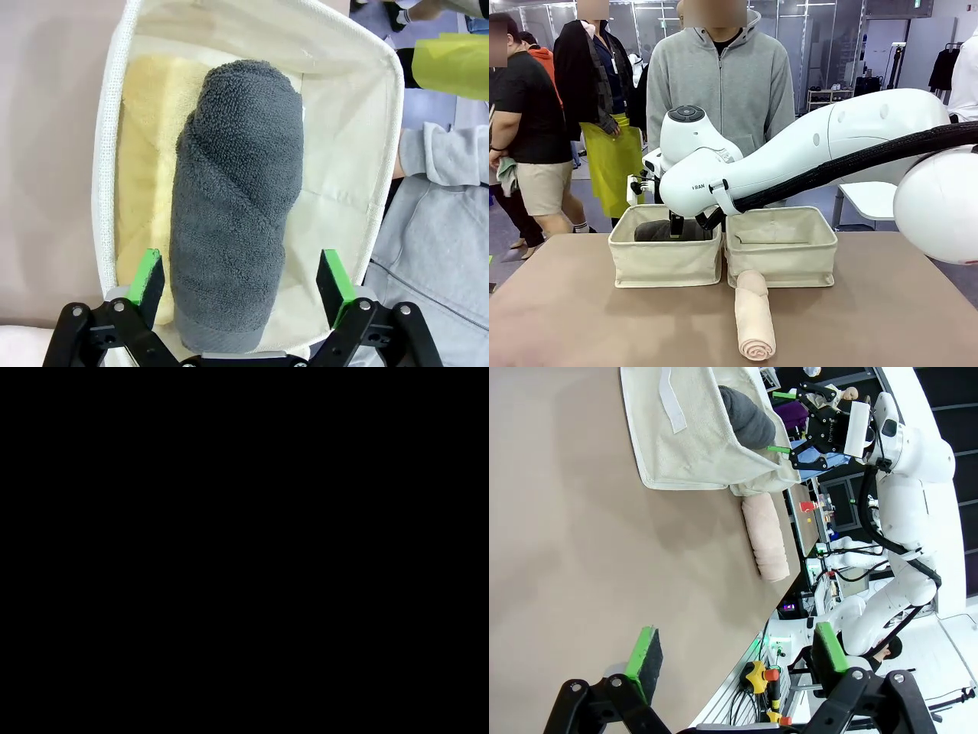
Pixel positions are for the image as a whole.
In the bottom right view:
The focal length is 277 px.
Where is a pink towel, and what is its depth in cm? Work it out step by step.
Position in the image: (765, 540)
Edges: (755, 495), (776, 581)
Apparent size = √((776 − 755)² + (581 − 495)²) = 89 px
Real size ≈ 20.9 cm
Depth = focal length × real size ÷ apparent size = 277 × 20.9 ÷ 89 = 65.0 cm
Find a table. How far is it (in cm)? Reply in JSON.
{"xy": [565, 558], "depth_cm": 22.4}
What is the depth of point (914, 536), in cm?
42.9
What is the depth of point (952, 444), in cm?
293.9
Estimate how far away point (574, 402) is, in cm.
24.7
